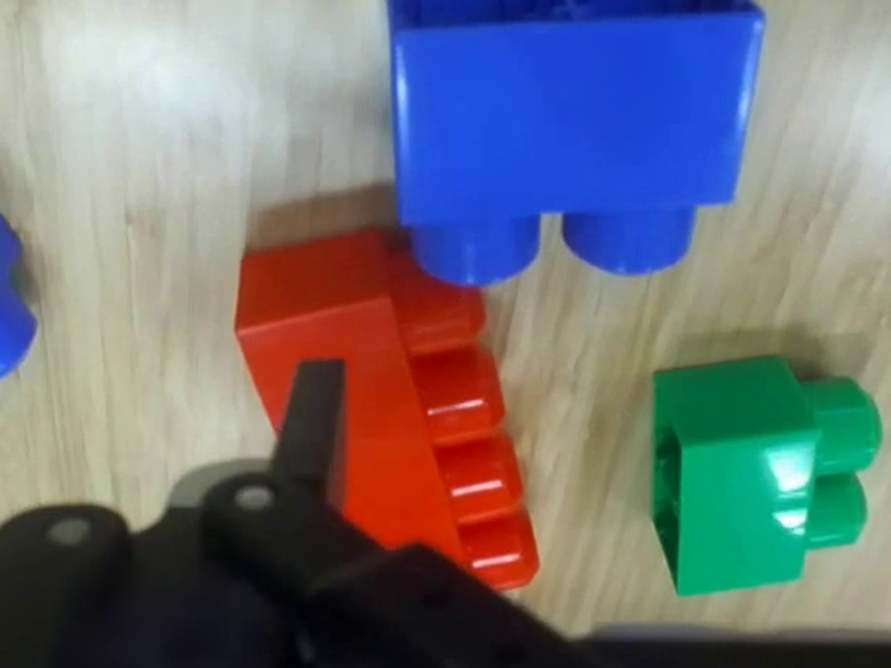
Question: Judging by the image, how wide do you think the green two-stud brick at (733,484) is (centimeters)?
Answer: 6.4 cm

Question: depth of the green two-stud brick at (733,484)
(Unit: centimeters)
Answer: 28.3 cm

